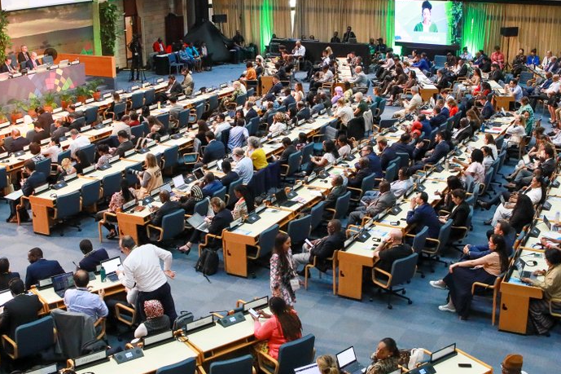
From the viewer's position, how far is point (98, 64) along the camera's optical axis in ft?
79.9

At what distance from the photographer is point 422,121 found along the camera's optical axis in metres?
17.1

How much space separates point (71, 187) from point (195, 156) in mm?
3348

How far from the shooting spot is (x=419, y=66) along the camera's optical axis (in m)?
26.6

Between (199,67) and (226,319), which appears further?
(199,67)

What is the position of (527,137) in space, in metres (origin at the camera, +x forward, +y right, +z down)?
(16.69, 5.49, -1.11)

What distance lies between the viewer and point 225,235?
11643 millimetres

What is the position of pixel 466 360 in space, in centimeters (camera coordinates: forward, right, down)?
(796, 196, 183)

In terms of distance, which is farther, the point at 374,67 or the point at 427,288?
the point at 374,67

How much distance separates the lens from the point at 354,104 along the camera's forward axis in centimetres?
1918

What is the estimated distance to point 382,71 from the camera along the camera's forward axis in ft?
84.2

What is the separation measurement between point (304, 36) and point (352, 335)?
23511 millimetres

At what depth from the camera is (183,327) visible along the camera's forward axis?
336 inches

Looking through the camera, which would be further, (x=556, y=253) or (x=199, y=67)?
(x=199, y=67)

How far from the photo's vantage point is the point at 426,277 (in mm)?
11677

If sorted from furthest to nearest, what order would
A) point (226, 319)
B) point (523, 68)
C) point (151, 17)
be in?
point (151, 17) > point (523, 68) > point (226, 319)

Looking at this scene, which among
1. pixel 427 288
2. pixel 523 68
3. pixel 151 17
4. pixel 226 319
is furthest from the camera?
pixel 151 17

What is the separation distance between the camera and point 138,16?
30.0 m

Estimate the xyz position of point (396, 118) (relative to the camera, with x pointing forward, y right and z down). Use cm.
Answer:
(1864, 286, -169)

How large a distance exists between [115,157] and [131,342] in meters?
7.43

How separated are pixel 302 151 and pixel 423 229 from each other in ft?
16.8

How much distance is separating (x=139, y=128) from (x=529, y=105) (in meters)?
10.8

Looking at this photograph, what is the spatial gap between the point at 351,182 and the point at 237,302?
4.87 meters
